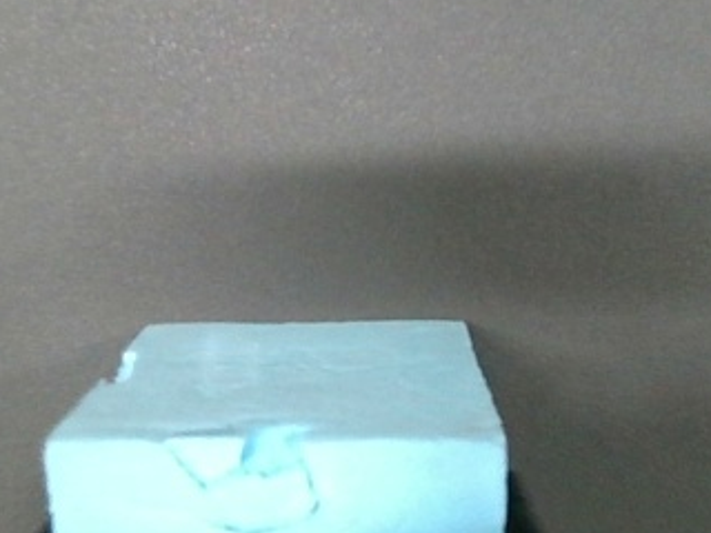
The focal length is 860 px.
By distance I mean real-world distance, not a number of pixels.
What's the length of the vector from pixel x=378, y=443 to pixel x=685, y=47?
9.1 cm
Need to know if pixel x=274, y=263 is further from the camera than pixel x=285, y=489.
yes
Find the distance between the blue block at x=276, y=491 and the camera.
11.1 cm
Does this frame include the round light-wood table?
no
